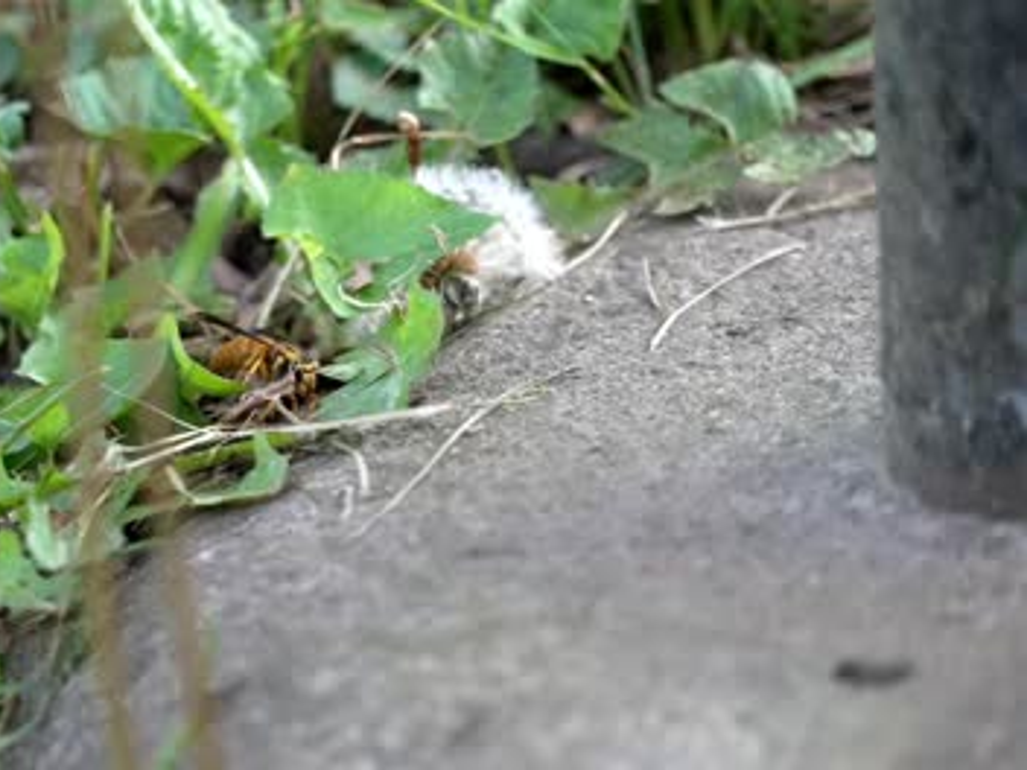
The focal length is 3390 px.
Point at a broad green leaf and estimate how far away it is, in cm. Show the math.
Location: (369, 217)
Edge pixels: (272, 205), (482, 231)
Apparent size = √((482 - 272)² + (231 - 205)²) = 212 px
Actual size ≈ 4.4 cm
Distance from the camera = focal length · actual size / apparent size = 3390 · 4.4 / 212 = 70.4 cm
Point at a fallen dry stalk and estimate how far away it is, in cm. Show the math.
Location: (456, 438)
Edge pixels: (354, 532), (573, 366)
Apparent size = √((573 - 354)² + (532 - 366)²) = 275 px
Actual size ≈ 5.3 cm
Distance from the camera = focal length · actual size / apparent size = 3390 · 5.3 / 275 = 65.3 cm
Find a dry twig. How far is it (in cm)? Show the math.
Location: (716, 287)
Edge pixels: (649, 342), (800, 243)
Apparent size = √((800 - 649)² + (342 - 243)²) = 181 px
Actual size ≈ 3.8 cm
Distance from the camera = focal length · actual size / apparent size = 3390 · 3.8 / 181 = 71.2 cm
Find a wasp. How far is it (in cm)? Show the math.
Location: (264, 374)
Edge pixels: (196, 316), (310, 409)
Apparent size = √((310 - 196)² + (409 - 316)²) = 147 px
Actual size ≈ 3.1 cm
Distance from the camera = focal length · actual size / apparent size = 3390 · 3.1 / 147 = 71.5 cm
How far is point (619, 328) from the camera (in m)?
0.710
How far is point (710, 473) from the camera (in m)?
0.610
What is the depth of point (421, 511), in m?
0.615
